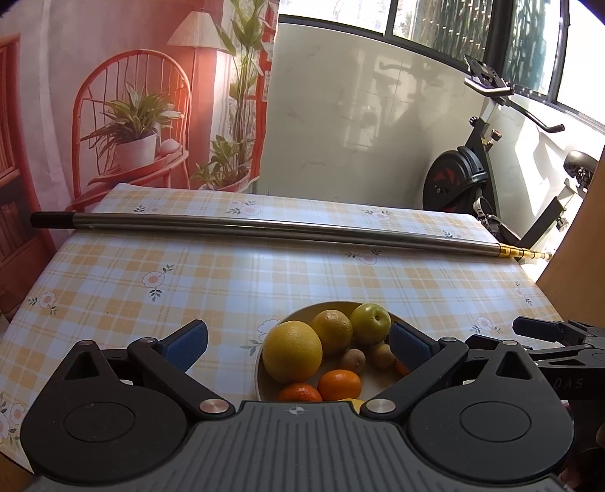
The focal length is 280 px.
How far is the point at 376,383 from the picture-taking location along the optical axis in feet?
0.868

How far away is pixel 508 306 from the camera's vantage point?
1.278 ft

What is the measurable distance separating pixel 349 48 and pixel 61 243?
1439mm

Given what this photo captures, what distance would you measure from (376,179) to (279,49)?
0.917m

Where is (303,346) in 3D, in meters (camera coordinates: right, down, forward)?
(0.005, 0.078, 0.235)

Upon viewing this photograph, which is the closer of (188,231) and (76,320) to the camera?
(76,320)

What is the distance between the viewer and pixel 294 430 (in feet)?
0.174

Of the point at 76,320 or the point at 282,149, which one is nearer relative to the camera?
the point at 76,320

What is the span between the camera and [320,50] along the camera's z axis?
111.5cm

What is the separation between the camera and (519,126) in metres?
0.991

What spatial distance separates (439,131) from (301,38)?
941mm

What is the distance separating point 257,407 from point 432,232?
574mm

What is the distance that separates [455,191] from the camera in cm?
117.8

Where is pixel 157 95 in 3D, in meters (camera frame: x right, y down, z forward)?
(-0.382, -0.442, 0.617)

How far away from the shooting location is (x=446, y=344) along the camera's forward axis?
8.9 cm

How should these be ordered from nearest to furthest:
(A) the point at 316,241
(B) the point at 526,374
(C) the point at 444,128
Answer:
1. (B) the point at 526,374
2. (A) the point at 316,241
3. (C) the point at 444,128

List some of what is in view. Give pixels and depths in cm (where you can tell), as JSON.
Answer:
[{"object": "exercise bike", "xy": [465, 177], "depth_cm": 112.8}, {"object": "windows", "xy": [453, 27]}]

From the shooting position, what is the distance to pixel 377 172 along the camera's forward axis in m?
1.555
